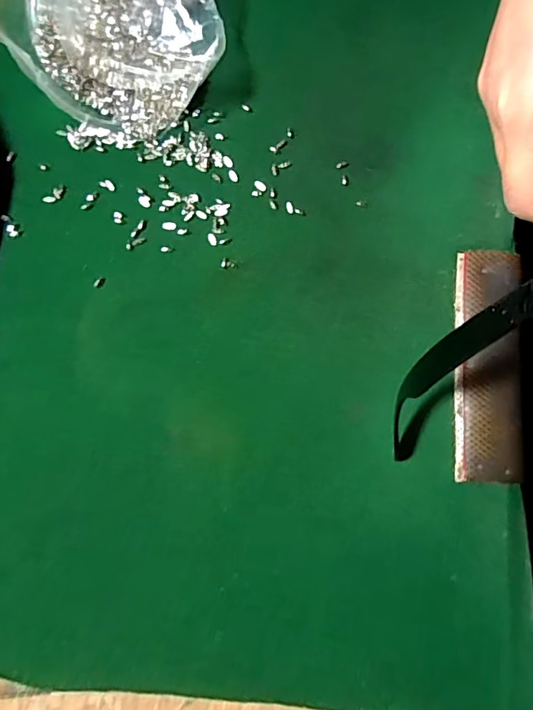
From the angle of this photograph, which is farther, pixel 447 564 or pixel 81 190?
pixel 81 190

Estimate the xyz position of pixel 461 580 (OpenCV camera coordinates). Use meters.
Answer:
(0.097, 0.108, 0.258)

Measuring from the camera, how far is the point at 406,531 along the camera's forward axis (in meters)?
0.265

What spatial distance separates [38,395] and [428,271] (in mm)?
218

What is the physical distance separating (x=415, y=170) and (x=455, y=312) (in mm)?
84

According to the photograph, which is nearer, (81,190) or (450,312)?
(450,312)

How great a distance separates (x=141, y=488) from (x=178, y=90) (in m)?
0.216

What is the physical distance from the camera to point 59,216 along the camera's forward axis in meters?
0.296

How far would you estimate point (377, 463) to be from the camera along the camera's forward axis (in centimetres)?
26.8

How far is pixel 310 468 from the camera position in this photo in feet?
0.893

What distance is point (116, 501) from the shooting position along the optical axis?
0.285 metres

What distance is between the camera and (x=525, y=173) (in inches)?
5.70

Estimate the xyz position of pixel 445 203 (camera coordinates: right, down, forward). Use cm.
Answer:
(10.0, -8.5, 26.3)

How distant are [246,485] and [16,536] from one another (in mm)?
116

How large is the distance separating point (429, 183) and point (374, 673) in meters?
0.248

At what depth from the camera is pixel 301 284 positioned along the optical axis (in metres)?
0.276

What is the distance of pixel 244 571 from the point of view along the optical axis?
0.275 metres

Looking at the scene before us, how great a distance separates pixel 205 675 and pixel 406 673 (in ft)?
0.313

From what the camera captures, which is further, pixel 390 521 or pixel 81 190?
pixel 81 190

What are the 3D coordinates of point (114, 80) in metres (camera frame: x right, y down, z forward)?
(-0.087, -0.161, 0.289)

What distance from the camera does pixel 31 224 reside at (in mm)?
298
